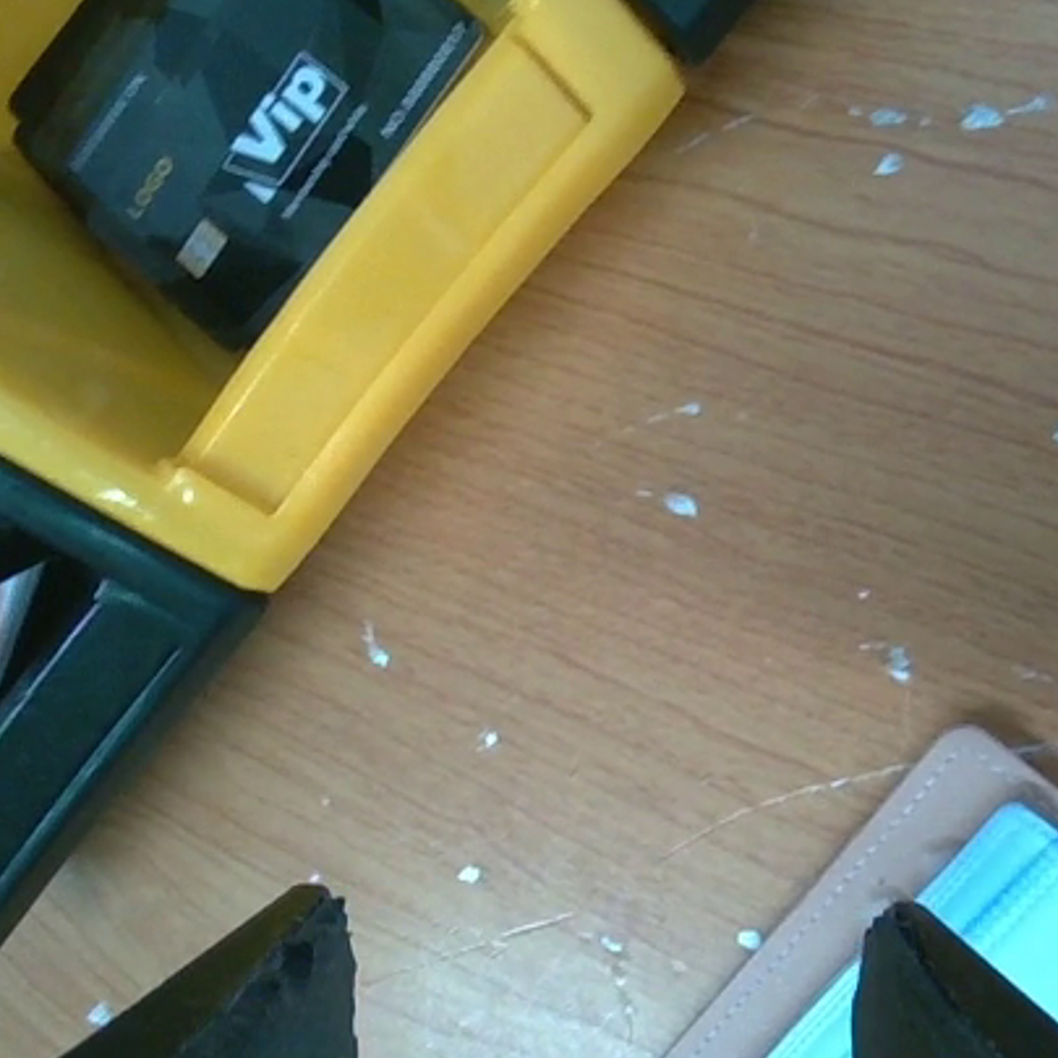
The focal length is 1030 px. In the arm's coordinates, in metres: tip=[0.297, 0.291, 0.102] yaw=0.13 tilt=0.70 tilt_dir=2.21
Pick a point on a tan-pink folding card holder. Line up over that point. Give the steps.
Tan-pink folding card holder: at (970, 774)
Spot straight below the gripper: (820, 828)
Error right in the picture ≈ 0.027 m
Error up in the picture ≈ 0.011 m
Picture right, in the arm's axes = (cos(yaw), sin(yaw)) = (cos(0.13), sin(0.13)) = (0.992, 0.130)
Picture up, in the arm's axes = (-sin(yaw), cos(yaw)) = (-0.130, 0.992)
Move = error right · picture right + error up · picture up = 0.027 · (0.992, 0.130) + 0.011 · (-0.130, 0.992) = (0.025, 0.014) m
New position = tip + move = (0.297, 0.291) + (0.025, 0.014) = (0.322, 0.305) m
Length of the move = √(0.025² + 0.014²) = 0.029 m
Lined up to begin with (within 0.02 m)? 0.029 ≥ 0.02, so no
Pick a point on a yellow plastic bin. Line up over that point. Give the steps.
Yellow plastic bin: at (1, 320)
Spot straight below the gripper: (820, 828)
Error right in the picture ≈ -0.126 m
Error up in the picture ≈ 0.090 m
Picture right, in the arm's axes = (cos(yaw), sin(yaw)) = (cos(0.13), sin(0.13)) = (0.992, 0.130)
Picture up, in the arm's axes = (-sin(yaw), cos(yaw)) = (-0.130, 0.992)
Move = error right · picture right + error up · picture up = -0.126 · (0.992, 0.130) + 0.090 · (-0.130, 0.992) = (-0.137, 0.073) m
New position = tip + move = (0.297, 0.291) + (-0.137, 0.073) = (0.160, 0.364) m
Length of the move = √((-0.137)² + 0.073²) = 0.155 m
Lined up to begin with (within 0.02 m)? 0.155 ≥ 0.02, so no
